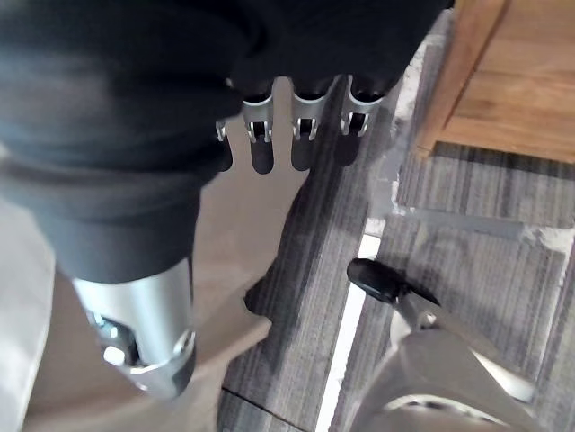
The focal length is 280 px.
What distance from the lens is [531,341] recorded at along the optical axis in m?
0.55

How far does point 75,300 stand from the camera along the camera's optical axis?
0.652ft

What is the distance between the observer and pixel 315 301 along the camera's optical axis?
0.68m

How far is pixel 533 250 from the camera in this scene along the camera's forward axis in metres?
0.55

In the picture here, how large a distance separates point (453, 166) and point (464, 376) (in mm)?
500

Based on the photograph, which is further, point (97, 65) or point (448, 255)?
point (448, 255)

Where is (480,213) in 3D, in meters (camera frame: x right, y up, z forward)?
(0.417, 0.032, 0.575)

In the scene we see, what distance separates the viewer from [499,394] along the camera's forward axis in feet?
0.69

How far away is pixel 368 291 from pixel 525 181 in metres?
0.37

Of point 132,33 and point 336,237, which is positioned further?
point 336,237

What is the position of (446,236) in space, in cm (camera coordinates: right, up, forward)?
(35.7, -1.4, 58.8)

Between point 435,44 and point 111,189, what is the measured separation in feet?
2.56

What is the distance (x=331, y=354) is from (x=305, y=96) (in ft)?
2.14

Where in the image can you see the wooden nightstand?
(511, 80)

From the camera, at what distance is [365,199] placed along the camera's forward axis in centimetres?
65.3

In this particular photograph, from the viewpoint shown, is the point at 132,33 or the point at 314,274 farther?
the point at 314,274

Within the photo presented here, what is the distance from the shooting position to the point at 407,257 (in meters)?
0.61

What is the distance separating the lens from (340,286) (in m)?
0.67
